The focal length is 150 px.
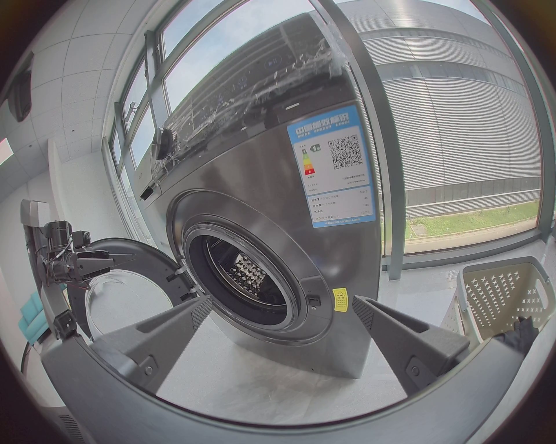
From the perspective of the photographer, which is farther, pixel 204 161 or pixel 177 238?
pixel 177 238

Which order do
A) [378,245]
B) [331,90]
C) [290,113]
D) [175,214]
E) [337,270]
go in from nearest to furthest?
1. [331,90]
2. [290,113]
3. [378,245]
4. [337,270]
5. [175,214]

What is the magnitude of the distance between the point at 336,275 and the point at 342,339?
0.181 m

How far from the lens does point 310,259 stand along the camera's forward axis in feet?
0.625

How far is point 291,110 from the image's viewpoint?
0.122 m

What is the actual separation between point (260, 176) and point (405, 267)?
0.954 m

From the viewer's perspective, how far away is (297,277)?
0.224m

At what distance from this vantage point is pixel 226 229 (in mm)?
245

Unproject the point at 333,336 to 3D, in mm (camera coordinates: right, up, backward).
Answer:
(110, -228, -245)

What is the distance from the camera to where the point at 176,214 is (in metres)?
0.299

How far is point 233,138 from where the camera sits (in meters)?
0.158

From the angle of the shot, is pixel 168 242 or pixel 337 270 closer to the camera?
pixel 337 270

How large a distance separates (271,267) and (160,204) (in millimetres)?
313

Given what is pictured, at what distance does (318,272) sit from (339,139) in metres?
0.162

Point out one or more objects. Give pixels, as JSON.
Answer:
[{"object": "drum", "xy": [246, 277]}, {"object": "dark garment", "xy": [524, 331]}]

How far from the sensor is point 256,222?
205mm

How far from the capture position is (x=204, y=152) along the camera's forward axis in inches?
7.22

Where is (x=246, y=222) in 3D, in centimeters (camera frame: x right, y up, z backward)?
(-4.6, 0.0, -21.6)
